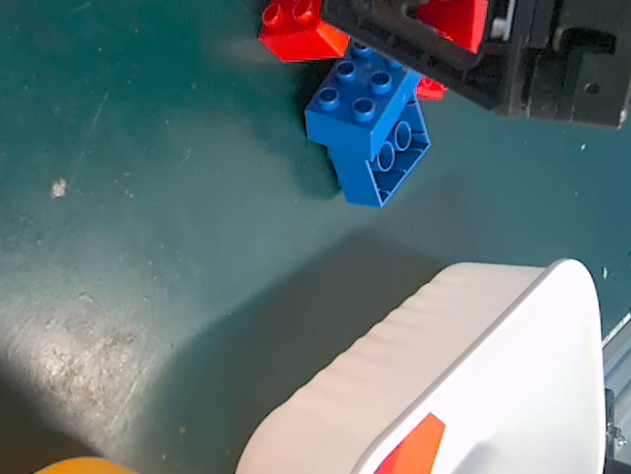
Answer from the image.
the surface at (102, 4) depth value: 209 millimetres.
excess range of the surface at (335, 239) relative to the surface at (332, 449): 55 millimetres.
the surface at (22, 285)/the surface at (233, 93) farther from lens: The surface at (233, 93).
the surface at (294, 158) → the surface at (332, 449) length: 113 millimetres.
